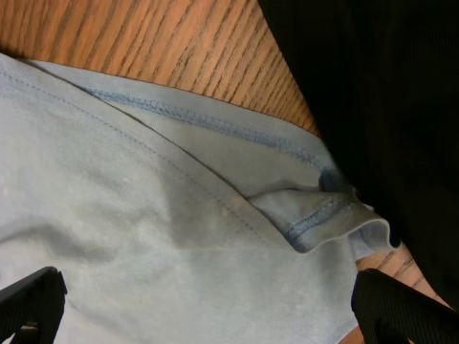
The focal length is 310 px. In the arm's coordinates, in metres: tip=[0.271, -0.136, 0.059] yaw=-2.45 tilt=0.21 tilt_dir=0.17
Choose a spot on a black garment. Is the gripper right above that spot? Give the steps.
Black garment: pixel (404, 63)
Where the gripper would land: (232, 202)
Offset right in the image ≈ 0.066 m
Offset up in the image ≈ 0.066 m
Image right, in the arm's axes = (cos(yaw), sin(yaw)) = (cos(-2.45), sin(-2.45)) = (-0.770, -0.638)
Image up, in the arm's axes = (-sin(yaw), cos(yaw)) = (0.638, -0.770)
Move = offset right × image right + offset up × image up = 0.066 × (-0.770, -0.638) + 0.066 × (0.638, -0.770) = (-0.009, -0.093) m
New position = tip + move = (0.271, -0.136) + (-0.009, -0.093) = (0.262, -0.229) m
Distance to move = √((-0.009)² + (-0.093)²) = 0.093 m
Lined up (within 0.02 m)? 0.093 ≥ 0.02, so no
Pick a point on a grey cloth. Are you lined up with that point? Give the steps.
Grey cloth: pixel (108, 177)
Where the gripper would land: (232, 202)
Offset right in the image ≈ -0.069 m
Offset up in the image ≈ 0.006 m
Image right, in the arm's axes = (cos(yaw), sin(yaw)) = (cos(-2.45), sin(-2.45)) = (-0.770, -0.638)
Image up, in the arm's axes = (-sin(yaw), cos(yaw)) = (0.638, -0.770)
Move = offset right × image right + offset up × image up = -0.069 × (-0.770, -0.638) + 0.006 × (0.638, -0.770) = (0.057, 0.039) m
New position = tip + move = (0.271, -0.136) + (0.057, 0.039) = (0.328, -0.097) m
Distance to move = √(0.057² + 0.039²) = 0.069 m
Lined up (within 0.02 m)? 0.069 ≥ 0.02, so no
